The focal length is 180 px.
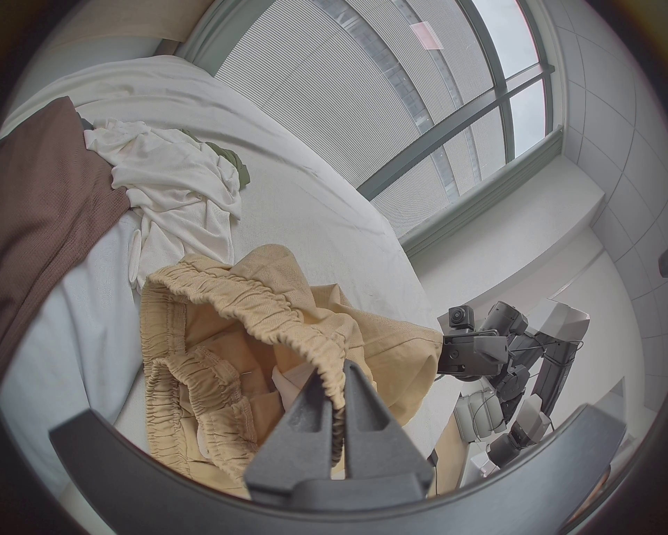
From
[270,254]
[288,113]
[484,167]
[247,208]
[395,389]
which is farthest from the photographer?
[484,167]

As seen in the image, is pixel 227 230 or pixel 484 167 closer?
pixel 227 230

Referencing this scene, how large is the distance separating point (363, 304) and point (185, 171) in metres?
0.408

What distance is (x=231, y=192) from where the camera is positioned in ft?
0.767

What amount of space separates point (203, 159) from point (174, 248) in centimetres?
15.0

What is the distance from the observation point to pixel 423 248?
1929 mm

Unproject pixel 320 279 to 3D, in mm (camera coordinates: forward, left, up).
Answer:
(349, 26, -23)

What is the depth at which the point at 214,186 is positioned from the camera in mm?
192

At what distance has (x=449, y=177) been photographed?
136.4 cm

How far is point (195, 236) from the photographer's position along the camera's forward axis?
0.154 meters

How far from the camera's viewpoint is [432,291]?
1.874 meters

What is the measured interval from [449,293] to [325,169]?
5.768 feet

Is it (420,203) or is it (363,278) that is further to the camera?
(420,203)

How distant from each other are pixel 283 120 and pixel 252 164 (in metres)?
0.838

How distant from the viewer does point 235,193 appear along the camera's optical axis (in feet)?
0.802

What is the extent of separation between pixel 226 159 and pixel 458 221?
6.931 feet

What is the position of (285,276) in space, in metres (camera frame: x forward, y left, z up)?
(0.112, 0.030, -0.006)

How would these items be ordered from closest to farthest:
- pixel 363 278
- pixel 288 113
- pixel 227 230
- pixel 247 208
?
pixel 227 230 < pixel 247 208 < pixel 363 278 < pixel 288 113

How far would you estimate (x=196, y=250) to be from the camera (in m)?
0.152

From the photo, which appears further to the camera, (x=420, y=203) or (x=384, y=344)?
(x=420, y=203)

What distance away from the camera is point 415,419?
31.9 centimetres

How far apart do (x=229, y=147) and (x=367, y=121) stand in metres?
1.088

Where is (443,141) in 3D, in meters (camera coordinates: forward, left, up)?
(1.071, -0.836, 0.963)
